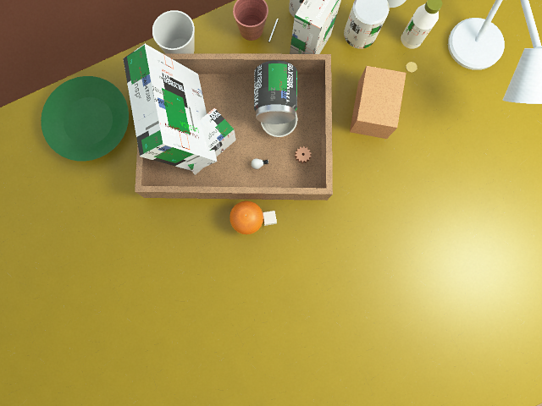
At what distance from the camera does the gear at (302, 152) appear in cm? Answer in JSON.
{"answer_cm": 99.1}
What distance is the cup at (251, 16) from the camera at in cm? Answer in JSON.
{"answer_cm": 104.1}
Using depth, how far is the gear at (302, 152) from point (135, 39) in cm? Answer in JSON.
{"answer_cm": 97.1}
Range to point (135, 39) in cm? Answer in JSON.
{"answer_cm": 161.9}
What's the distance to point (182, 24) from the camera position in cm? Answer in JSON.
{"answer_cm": 99.3}
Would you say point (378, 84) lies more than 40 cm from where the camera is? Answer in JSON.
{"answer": true}
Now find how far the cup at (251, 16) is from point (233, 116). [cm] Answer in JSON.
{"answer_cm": 23.8}
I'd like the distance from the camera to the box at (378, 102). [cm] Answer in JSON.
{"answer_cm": 94.7}
